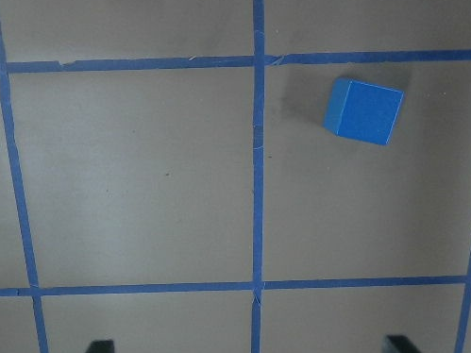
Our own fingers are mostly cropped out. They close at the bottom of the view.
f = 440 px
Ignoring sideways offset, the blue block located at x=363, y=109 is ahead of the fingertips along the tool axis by 9.3 inches.
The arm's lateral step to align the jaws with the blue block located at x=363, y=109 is 4.7 inches to the right.
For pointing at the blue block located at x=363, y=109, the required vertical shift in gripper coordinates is up.
